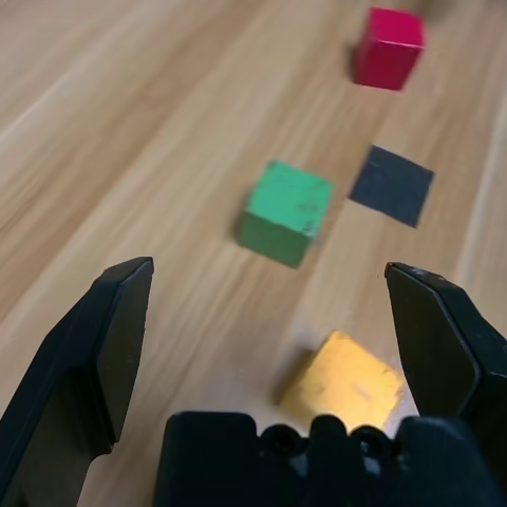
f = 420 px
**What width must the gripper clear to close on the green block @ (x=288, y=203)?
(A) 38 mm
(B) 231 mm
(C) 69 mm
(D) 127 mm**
(A)

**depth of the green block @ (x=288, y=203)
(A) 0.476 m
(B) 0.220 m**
(B)

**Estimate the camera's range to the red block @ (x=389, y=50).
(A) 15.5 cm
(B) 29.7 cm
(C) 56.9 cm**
(B)

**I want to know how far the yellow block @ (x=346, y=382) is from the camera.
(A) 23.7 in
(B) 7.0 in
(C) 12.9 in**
(B)

